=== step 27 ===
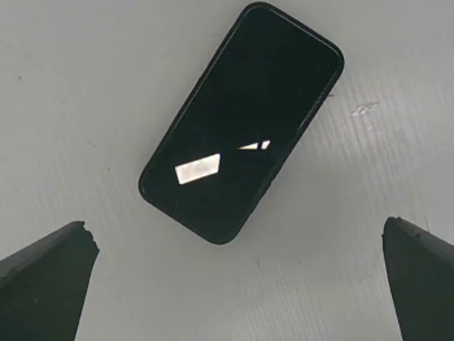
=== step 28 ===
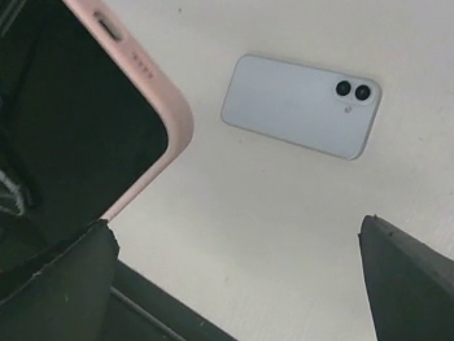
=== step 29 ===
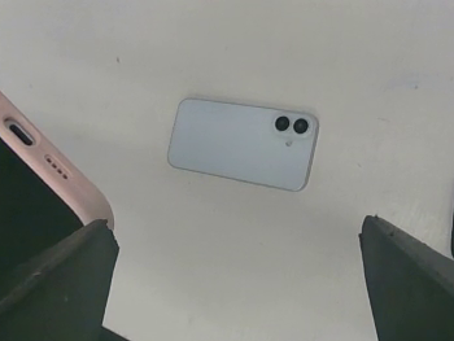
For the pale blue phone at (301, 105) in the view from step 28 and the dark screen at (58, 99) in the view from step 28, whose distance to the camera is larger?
the pale blue phone

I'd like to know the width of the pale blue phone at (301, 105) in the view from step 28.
7.3 centimetres

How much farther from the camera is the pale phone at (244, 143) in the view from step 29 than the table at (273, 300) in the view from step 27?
12.8 centimetres

